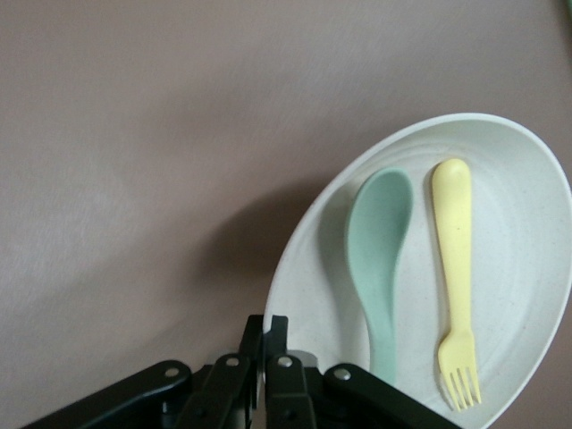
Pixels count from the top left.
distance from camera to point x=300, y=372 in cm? 11.5 centimetres
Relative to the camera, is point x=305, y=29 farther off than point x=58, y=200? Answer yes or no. yes
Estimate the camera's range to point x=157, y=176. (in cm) 19.4 centimetres
